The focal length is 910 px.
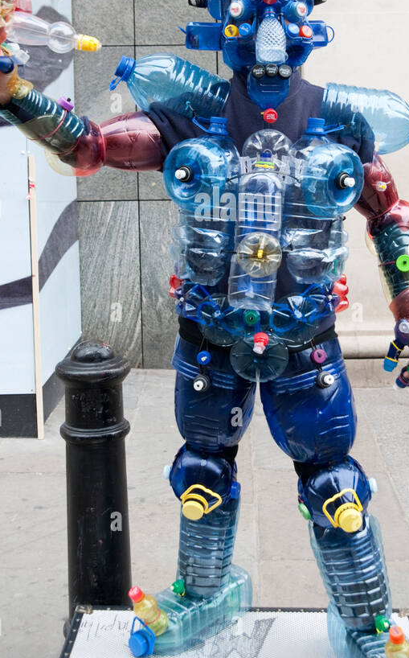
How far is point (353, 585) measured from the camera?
2893 mm

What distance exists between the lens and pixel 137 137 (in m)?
2.76

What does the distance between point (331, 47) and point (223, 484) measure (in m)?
3.97

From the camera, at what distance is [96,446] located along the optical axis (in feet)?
10.8

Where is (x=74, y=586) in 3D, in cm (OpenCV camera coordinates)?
(-47, 92, 341)

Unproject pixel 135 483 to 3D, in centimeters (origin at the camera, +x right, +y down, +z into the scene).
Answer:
(-36, 81, 493)

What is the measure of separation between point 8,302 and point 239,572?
2663 millimetres

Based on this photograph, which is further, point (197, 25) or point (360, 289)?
point (360, 289)

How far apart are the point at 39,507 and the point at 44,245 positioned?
1.70 meters

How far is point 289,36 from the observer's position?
2618 mm

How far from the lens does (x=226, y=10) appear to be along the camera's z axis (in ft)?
8.69

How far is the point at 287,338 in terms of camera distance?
9.04 ft

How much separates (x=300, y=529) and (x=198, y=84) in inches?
93.3

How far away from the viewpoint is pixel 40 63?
5421 mm

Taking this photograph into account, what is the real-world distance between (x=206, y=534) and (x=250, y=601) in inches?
16.2

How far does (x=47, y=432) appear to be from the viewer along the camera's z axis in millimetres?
5647

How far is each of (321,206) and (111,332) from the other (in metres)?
4.22

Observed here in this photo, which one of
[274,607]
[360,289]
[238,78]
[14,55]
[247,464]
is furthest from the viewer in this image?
[360,289]

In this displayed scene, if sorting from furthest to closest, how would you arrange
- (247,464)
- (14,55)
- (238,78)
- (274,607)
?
(247,464)
(274,607)
(238,78)
(14,55)

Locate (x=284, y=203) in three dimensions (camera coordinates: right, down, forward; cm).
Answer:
(24, -38, 269)

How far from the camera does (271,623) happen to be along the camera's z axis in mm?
3224

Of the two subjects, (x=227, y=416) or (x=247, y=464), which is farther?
(x=247, y=464)

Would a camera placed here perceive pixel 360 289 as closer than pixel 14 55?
No
